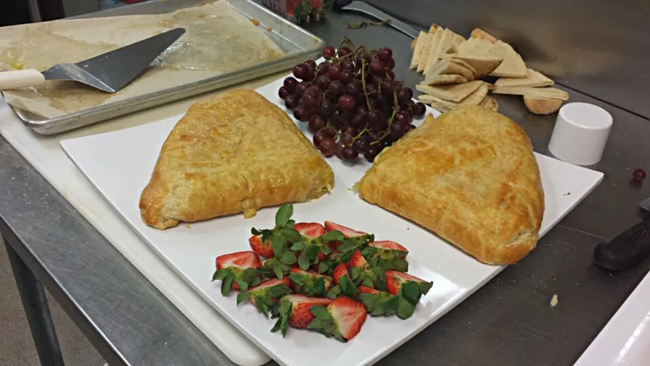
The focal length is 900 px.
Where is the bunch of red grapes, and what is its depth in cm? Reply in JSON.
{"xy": [351, 102], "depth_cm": 95.5}
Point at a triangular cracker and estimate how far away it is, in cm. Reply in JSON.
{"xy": [533, 92], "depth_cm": 112.1}
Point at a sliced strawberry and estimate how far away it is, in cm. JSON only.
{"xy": [296, 312], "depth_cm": 74.9}
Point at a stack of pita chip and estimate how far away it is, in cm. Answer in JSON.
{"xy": [472, 65], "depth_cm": 111.6}
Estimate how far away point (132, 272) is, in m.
0.837
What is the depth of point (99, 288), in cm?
82.1
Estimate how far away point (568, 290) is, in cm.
85.2
